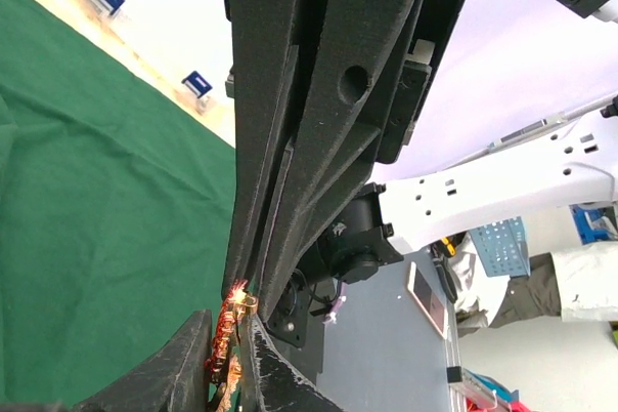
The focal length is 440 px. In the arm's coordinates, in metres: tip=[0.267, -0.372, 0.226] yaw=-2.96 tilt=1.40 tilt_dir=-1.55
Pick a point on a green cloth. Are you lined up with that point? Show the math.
Green cloth: pixel (20, 184)
Spot straight below the gripper: (9, 398)
Gap right in the image ≈ -0.031 m, ignoring height (the point only appears right of the landing spot because of the viewpoint)
Gap up in the image ≈ 0.149 m
Image right, in the arm's axes = (cos(yaw), sin(yaw)) = (cos(-2.96), sin(-2.96)) = (-0.984, -0.181)
Image up, in the arm's axes = (-sin(yaw), cos(yaw)) = (0.181, -0.984)
Move = gap right × image right + gap up × image up = -0.031 × (-0.984, -0.181) + 0.149 × (0.181, -0.984) = (0.057, -0.141) m
Goal = tip + move = (0.267, -0.372) + (0.057, -0.141) = (0.324, -0.513) m
Length of the move = √(0.057² + (-0.141)²) = 0.152 m
Lined up (within 0.02 m)? 0.152 ≥ 0.02, so no
